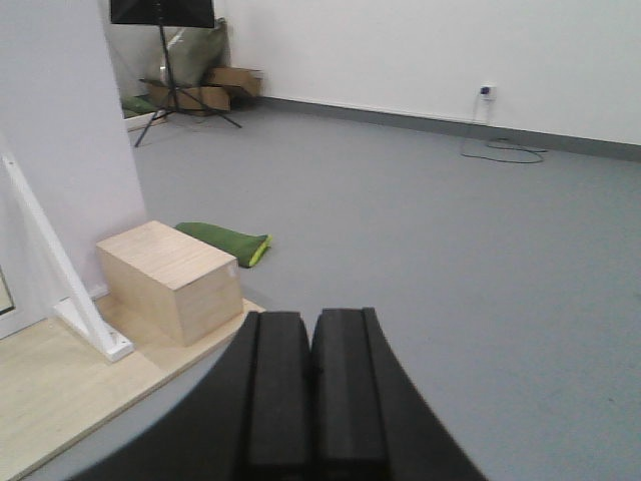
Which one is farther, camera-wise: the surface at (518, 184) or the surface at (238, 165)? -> the surface at (238, 165)
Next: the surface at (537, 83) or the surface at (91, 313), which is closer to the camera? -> the surface at (91, 313)
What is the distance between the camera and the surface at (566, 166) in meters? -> 2.64 metres
